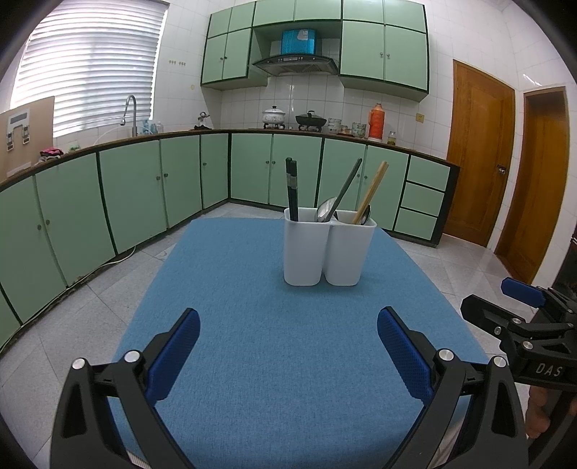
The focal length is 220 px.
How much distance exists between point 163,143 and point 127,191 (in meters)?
0.422

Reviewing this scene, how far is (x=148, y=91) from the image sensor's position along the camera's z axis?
1.327 meters

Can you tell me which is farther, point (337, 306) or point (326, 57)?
point (326, 57)

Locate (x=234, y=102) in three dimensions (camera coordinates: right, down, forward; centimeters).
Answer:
(-67.4, -177.1, 225.6)

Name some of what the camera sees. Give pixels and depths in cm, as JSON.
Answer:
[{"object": "metal spoon", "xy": [325, 210], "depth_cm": 35.8}, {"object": "sink tap", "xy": [134, 114], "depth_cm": 121.4}, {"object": "white two-compartment utensil holder", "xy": [331, 247], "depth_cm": 35.4}, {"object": "blue table mat", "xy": [289, 360], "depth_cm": 25.1}, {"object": "red thermos", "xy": [375, 122], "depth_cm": 148.7}]

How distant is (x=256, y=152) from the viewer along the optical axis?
192.1 centimetres

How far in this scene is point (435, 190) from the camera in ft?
4.869

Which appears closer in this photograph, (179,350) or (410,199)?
(179,350)

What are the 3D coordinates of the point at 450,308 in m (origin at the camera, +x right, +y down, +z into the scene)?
(0.322, 0.124, 0.341)

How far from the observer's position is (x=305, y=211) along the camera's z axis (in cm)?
38.0

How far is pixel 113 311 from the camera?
0.820 m

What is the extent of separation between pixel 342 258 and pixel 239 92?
270.2cm

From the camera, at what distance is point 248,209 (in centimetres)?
212.9

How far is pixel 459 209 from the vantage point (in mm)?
1887

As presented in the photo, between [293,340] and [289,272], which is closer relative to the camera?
[293,340]

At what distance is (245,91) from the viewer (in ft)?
7.038

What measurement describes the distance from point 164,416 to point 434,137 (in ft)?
8.355

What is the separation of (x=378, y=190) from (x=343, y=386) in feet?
5.670
